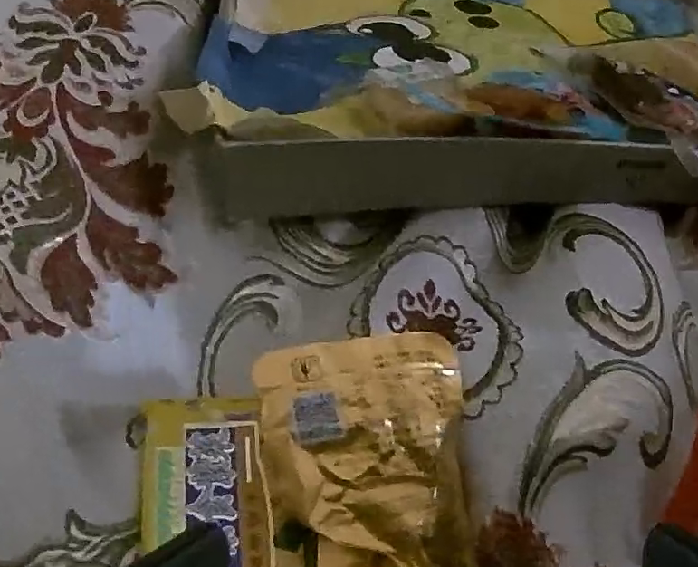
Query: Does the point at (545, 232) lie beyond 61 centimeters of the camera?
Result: No
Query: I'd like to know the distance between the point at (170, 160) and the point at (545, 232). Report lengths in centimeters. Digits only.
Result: 16
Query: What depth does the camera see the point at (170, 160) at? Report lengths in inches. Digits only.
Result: 11
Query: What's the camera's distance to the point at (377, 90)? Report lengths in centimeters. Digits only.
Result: 29
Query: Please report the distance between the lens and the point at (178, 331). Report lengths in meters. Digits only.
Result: 0.25
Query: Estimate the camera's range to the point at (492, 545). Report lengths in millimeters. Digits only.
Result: 187
